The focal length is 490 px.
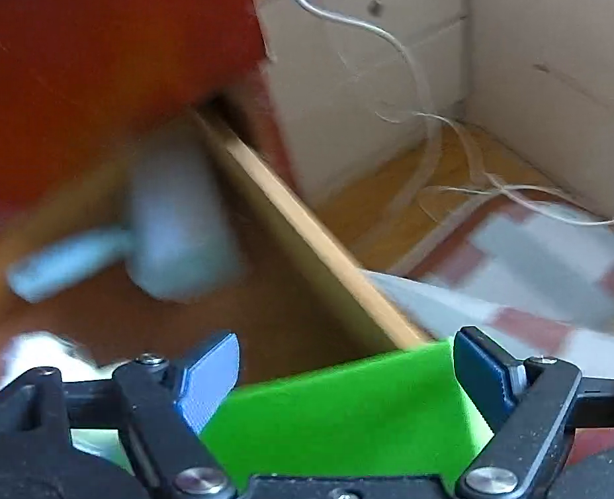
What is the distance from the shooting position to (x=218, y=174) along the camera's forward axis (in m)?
0.328

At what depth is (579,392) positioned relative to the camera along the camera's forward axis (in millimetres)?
81

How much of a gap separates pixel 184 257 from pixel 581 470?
281 mm

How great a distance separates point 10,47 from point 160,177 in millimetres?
150

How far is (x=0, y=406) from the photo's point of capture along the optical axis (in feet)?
0.232

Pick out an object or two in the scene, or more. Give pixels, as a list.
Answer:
- checked cloth (520, 263)
- green box (354, 421)

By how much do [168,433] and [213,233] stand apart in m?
0.252

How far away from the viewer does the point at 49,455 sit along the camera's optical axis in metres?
0.058

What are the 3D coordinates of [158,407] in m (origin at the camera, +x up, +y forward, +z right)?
(-0.026, 0.077, -0.024)

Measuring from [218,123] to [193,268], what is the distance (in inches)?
3.69

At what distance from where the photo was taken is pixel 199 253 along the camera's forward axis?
1.022 ft

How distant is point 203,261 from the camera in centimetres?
31.4

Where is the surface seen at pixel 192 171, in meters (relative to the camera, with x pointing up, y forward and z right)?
(0.052, 0.325, -0.077)

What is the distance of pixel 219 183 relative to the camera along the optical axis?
32.9 cm

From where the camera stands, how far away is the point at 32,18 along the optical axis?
0.181m
